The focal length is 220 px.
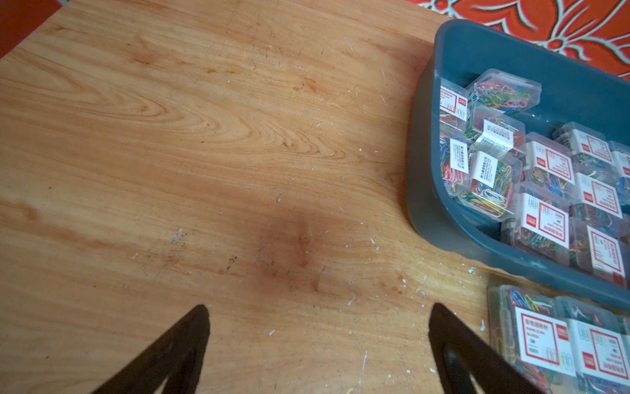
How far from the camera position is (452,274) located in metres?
0.206

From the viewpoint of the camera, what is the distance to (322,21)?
1.025ft

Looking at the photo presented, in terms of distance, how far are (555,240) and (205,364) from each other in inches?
12.21

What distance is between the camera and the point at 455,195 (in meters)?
0.222

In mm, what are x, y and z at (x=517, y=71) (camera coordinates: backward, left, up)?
(-264, -239, 134)

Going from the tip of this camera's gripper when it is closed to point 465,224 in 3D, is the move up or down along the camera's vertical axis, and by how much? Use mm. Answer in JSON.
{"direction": "up", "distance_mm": 29}

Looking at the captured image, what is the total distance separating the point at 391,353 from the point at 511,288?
0.116 m

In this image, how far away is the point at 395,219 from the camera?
21.7 cm

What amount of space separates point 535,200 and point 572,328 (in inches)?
4.04

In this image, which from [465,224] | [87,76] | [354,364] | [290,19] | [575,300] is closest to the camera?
[465,224]

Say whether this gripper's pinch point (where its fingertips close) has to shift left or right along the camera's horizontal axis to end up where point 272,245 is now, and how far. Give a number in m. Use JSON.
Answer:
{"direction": "left", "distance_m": 0.040}

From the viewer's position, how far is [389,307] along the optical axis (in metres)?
0.186

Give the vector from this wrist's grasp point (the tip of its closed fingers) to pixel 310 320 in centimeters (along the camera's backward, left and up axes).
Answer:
(-7.7, 0.7, -4.5)

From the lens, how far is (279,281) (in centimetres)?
17.9

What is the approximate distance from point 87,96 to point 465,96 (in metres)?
0.401

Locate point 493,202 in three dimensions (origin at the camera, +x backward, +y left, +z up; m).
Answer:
(-0.217, -0.171, -0.011)

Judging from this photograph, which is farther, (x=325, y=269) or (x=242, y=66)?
(x=242, y=66)

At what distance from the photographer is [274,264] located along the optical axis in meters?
0.183

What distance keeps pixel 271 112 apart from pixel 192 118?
0.078 meters

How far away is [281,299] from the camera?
0.174m

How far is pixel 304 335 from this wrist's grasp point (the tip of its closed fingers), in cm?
9.0

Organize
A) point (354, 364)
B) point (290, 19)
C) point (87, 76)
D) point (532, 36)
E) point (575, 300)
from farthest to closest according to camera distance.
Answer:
1. point (532, 36)
2. point (290, 19)
3. point (87, 76)
4. point (575, 300)
5. point (354, 364)

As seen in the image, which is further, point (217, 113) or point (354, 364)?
point (217, 113)

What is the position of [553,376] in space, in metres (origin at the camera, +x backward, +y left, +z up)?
(-0.165, -0.176, -0.130)

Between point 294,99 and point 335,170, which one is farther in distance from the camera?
point 294,99

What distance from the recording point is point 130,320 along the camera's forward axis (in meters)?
0.154

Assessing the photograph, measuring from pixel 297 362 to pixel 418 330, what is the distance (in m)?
0.101
